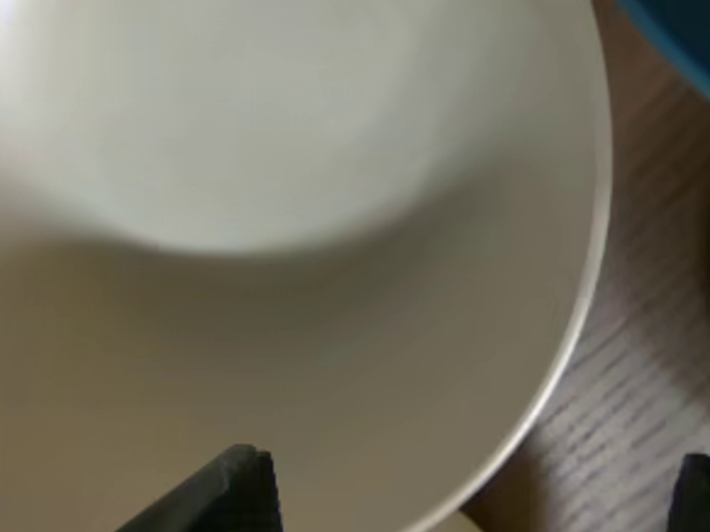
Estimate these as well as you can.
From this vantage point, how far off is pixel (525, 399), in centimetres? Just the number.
13.0
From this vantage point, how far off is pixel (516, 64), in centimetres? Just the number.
17.0
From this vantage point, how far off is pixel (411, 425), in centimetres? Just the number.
15.7
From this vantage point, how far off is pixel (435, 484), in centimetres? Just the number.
14.0
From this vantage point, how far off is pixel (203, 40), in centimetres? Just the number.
18.7
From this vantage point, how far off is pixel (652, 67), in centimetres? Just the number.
16.2
